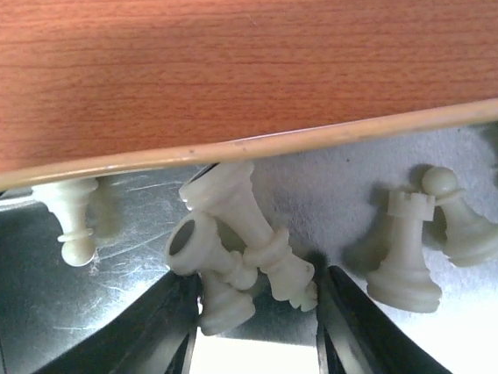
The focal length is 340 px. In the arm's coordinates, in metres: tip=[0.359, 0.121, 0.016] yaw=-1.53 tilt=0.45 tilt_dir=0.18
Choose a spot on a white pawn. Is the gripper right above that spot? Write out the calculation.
White pawn: pixel (476, 241)
Spot straight below the gripper: (261, 278)
Offset right in the picture ≈ 0.052 m
Offset up in the picture ≈ 0.014 m
Picture right, in the arm's axes = (cos(yaw), sin(yaw)) = (cos(-1.53), sin(-1.53)) = (0.041, -0.999)
Picture up, in the arm's axes = (-sin(yaw), cos(yaw)) = (0.999, 0.041)
Move = offset right × picture right + offset up × picture up = 0.052 × (0.041, -0.999) + 0.014 × (0.999, 0.041) = (0.016, -0.051) m
Target = tip + move = (0.359, 0.121) + (0.016, -0.051) = (0.375, 0.070) m
Distance to move = √(0.016² + (-0.051)²) = 0.053 m
Lined up (within 0.02 m)? 0.053 ≥ 0.02, so no
